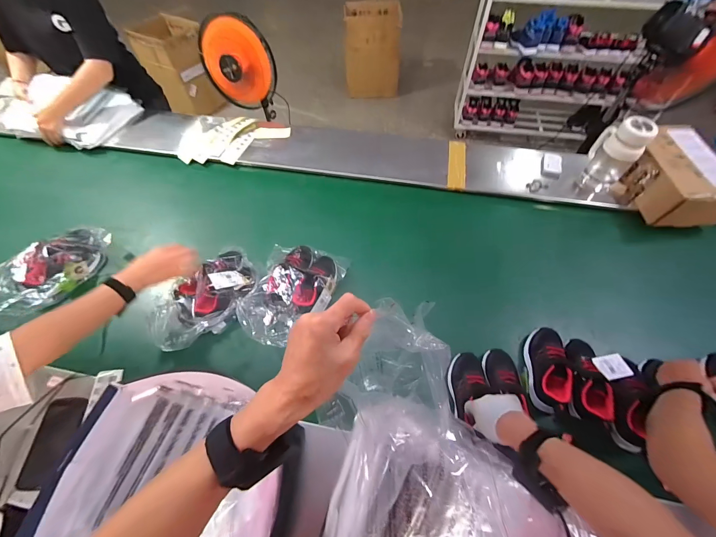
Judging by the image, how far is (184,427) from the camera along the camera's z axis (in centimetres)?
61.1

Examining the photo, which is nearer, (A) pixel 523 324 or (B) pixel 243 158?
(A) pixel 523 324

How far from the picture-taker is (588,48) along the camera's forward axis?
154.4cm

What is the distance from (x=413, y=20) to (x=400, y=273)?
84.43 inches

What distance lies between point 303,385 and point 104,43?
150.2 centimetres

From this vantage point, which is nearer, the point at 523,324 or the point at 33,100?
the point at 523,324

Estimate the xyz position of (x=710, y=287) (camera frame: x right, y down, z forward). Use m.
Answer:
(1.139, 0.063, 0.994)

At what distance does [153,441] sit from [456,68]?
2.767 meters

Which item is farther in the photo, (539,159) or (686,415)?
(539,159)

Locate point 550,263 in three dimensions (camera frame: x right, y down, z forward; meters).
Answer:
(0.526, -0.014, 0.843)

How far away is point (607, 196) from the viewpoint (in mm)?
1016

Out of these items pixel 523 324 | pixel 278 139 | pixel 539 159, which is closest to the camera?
pixel 523 324

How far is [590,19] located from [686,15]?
0.533m

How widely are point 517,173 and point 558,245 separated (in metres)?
0.296

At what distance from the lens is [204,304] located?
766mm

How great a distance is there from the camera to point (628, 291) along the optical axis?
1.249m

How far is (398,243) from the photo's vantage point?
121.7 cm

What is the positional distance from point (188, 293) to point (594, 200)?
129.7cm

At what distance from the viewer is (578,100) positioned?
1.749m

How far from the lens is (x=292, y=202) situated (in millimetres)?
1145

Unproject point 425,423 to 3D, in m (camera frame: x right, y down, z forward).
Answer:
(0.118, 0.271, 0.537)

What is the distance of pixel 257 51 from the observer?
1.123m

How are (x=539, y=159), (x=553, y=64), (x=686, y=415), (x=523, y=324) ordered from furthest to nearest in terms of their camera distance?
1. (x=553, y=64)
2. (x=539, y=159)
3. (x=523, y=324)
4. (x=686, y=415)
